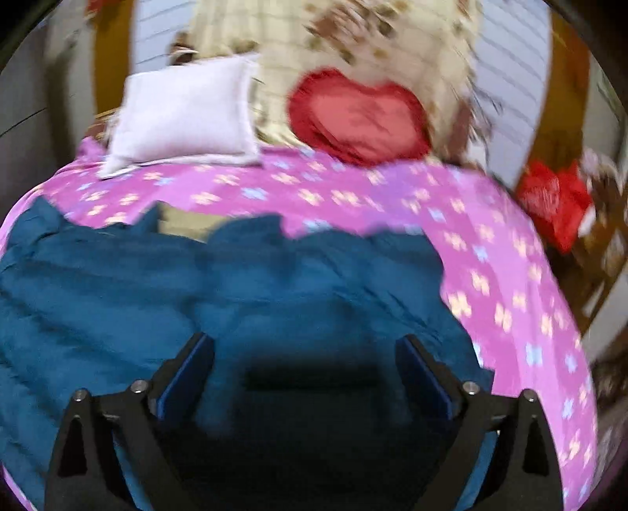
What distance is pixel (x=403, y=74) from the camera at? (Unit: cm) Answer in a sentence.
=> Seen from the camera, pixel (x=403, y=74) lies at a depth of 52.5 centimeters.
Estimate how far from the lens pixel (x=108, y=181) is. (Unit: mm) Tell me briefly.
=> Pixel (x=108, y=181) appears at a camera distance of 394 millimeters.
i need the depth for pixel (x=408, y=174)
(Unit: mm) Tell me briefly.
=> Measured from the camera, pixel (x=408, y=174) is 524 millimeters away.
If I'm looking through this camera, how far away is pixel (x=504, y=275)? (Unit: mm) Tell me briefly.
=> The z-distance from the camera to pixel (x=504, y=275) is 292 millimeters.
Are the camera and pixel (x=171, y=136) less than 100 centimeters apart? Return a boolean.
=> True
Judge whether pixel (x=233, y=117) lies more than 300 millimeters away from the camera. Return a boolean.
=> True
